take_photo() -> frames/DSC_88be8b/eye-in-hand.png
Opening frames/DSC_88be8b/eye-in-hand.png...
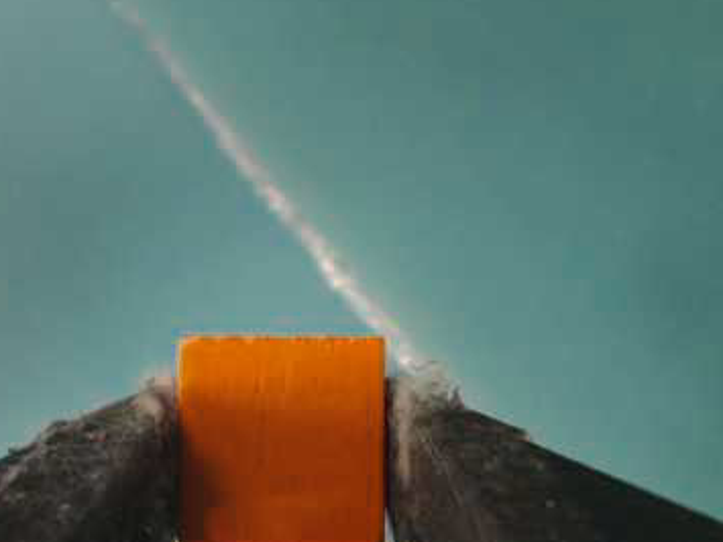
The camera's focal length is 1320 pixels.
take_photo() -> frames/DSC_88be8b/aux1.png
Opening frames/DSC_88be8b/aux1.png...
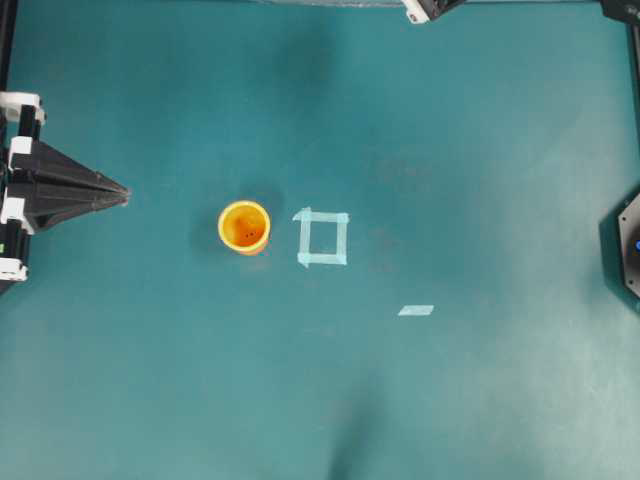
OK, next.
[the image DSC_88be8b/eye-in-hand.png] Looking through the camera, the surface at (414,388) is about 14.6 centimetres away.
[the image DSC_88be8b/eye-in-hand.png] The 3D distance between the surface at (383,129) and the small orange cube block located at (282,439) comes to 19.3 centimetres.
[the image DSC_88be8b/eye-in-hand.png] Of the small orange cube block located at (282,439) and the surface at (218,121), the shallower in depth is the small orange cube block located at (282,439).
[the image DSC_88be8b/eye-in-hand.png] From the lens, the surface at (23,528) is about 9.9 centimetres away.
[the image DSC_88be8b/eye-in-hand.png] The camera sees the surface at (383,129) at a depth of 33.2 centimetres.
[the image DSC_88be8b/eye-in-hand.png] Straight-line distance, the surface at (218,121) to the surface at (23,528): 25.7 centimetres.
